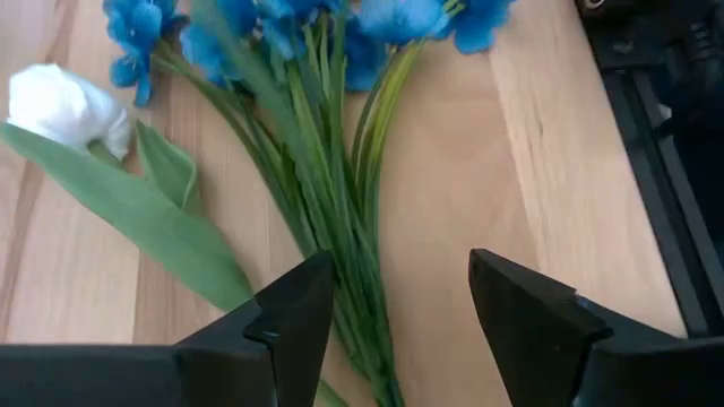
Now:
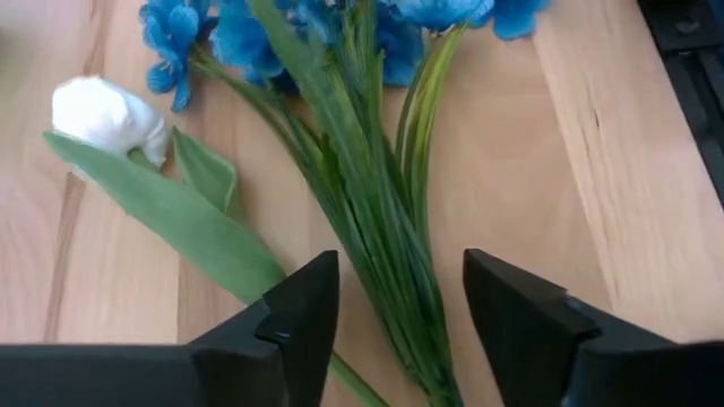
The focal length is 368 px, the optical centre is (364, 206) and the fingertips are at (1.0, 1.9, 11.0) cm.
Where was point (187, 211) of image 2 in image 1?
[147, 207]
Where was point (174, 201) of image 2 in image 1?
[134, 196]
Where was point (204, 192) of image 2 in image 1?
[163, 188]
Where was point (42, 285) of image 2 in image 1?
out of view
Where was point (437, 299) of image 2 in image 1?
[381, 295]
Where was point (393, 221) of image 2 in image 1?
[345, 221]
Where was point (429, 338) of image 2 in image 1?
[372, 330]
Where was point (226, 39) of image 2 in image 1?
[197, 41]
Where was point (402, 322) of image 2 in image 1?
[348, 316]
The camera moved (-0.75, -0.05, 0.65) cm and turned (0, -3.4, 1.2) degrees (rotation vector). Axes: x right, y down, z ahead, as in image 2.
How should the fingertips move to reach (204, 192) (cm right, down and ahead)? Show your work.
Same point in image 1: (163, 188)
Lens distortion: small
Corrected for the turn = (163, 188) rotated by (0, 3.4, -1.2) degrees = (190, 192)
Shift in x = 190 − 204 = -14 px
Pixels from centre = 190 − 364 = -174 px
Depth = (focal length × move right − pixels from centre × move ahead) / shift = (368 × (-0.75) − (-174) × 0.65) / (-14) = (-276 − (-113.1)) / (-14) = -162.9 / (-14) = 11.6 cm
Right of the camera = (x − centre x) × depth / focal length = (204 − 364) × 11.6 / 368 = -5.0 cm
Down from the camera = (y − centre y) × depth / focal length = (192 − 206) × 11.6 / 368 = -0.4 cm
From the fingertips = (right, down, depth) − fingertips = (-5.0, -0.4, 11.6) − (1.0, 1.9, 11.0) = (-6.0, -2.3, 0.6) cm
Between the fingers? no
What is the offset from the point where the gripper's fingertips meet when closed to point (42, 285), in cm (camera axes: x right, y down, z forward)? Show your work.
Same point in image 1: out of view, so can't triangulate
Depth ≈ 12.6 cm
Right of the camera ≈ -11.2 cm
Down from the camera ≈ 2.7 cm
From the fingertips = (right, down, depth) − fingertips = (-11.2, 2.7, 12.6) − (1.0, 1.9, 11.0) = (-12.2, 0.8, 1.6) cm
Between the fingers? no
